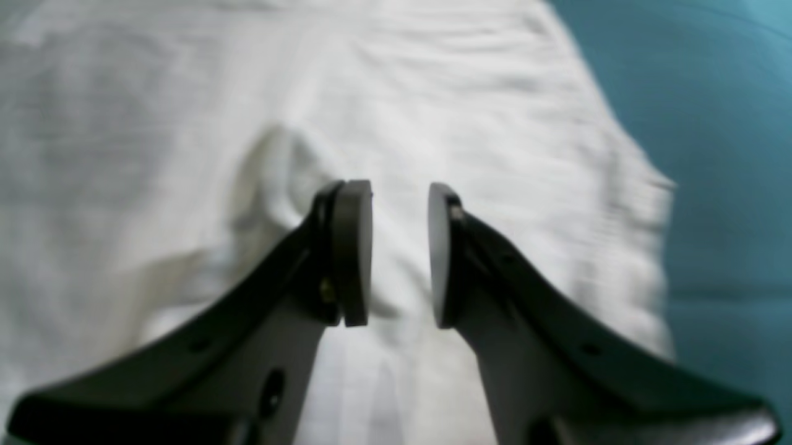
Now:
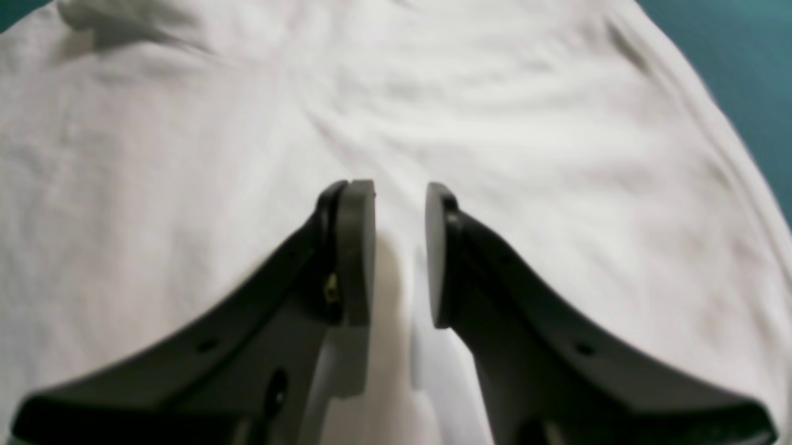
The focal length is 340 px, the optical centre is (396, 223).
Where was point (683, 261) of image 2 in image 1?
[545, 118]
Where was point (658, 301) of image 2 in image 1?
[531, 134]
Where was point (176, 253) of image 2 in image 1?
[259, 101]
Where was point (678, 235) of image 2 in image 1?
[544, 107]
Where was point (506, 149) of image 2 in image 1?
[458, 62]
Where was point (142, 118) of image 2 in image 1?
[233, 28]
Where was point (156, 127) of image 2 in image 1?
[243, 33]
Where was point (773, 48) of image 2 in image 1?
[604, 29]
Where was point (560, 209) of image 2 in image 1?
[485, 91]
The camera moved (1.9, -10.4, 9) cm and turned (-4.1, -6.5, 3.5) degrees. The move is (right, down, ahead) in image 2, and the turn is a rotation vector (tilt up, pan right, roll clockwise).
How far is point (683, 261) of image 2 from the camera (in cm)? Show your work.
Same point in image 1: (545, 118)
Lens distortion: small
Corrected for the turn = (545, 118) rotated by (4.1, 6.5, -3.5) degrees = (590, 72)
Shift in y = 72 - 261 = -189 px
Pixels from centre = 72 - 223 = -151 px
Depth = (focal length * move down - pixels from centre * move ahead) / shift = (340 * (-10.4) - (-151) * 9) / (-189) = (-3536 - (-1359)) / (-189) = -2177 / (-189) = 11.5 cm
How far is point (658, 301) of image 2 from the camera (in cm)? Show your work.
Same point in image 1: (531, 134)
Lens distortion: small
Corrected for the turn = (531, 134) rotated by (4.1, 6.5, -3.5) degrees = (575, 92)
Shift in y = 92 - 301 = -209 px
Pixels from centre = 92 - 223 = -131 px
Depth = (focal length * move down - pixels from centre * move ahead) / shift = (340 * (-10.4) - (-131) * 9) / (-209) = (-3536 - (-1179)) / (-209) = -2357 / (-209) = 11.3 cm
